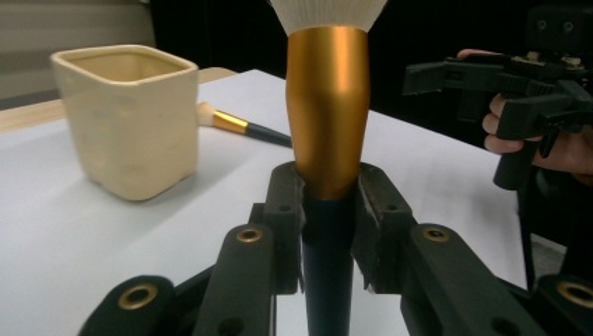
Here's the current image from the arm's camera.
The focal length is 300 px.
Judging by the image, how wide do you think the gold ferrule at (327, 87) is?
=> approx. 0.8 inches
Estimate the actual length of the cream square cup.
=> approx. 5.3 inches
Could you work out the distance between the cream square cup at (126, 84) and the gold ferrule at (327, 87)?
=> approx. 7.2 inches
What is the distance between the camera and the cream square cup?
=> approx. 7.9 inches
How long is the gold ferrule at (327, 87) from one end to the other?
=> approx. 1.6 inches
